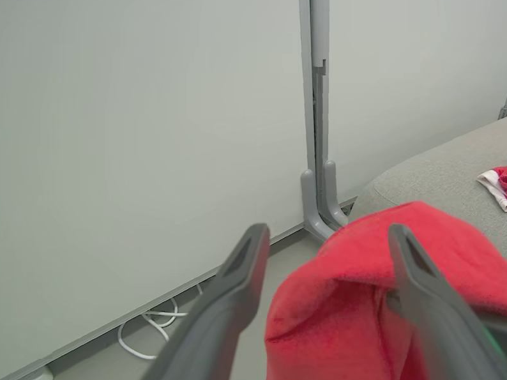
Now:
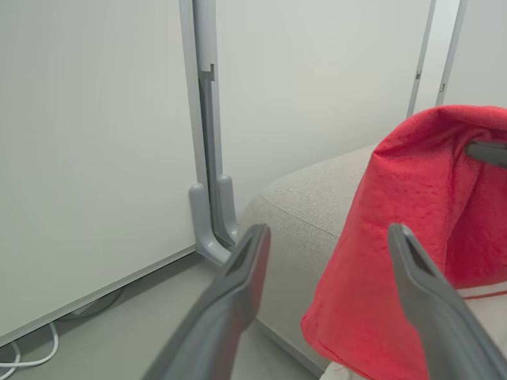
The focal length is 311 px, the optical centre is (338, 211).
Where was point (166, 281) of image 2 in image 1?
[280, 253]
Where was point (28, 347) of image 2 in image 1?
[181, 300]
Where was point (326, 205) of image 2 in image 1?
[439, 202]
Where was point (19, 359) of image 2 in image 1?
[177, 310]
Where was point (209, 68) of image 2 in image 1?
[321, 63]
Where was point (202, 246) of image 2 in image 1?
[310, 224]
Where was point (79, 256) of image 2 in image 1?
[220, 232]
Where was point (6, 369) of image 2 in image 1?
[168, 317]
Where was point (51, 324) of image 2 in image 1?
[198, 285]
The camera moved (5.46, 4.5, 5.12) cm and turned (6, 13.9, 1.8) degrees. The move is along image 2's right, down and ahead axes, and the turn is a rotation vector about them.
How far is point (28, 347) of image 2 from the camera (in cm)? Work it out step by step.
Match in image 1: (181, 300)
Lens distortion: too large to triangulate
Estimated depth: about 56.8 cm
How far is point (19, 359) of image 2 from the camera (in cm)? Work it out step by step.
Match in image 1: (177, 310)
Lens distortion: too large to triangulate
Estimated depth: about 54.1 cm
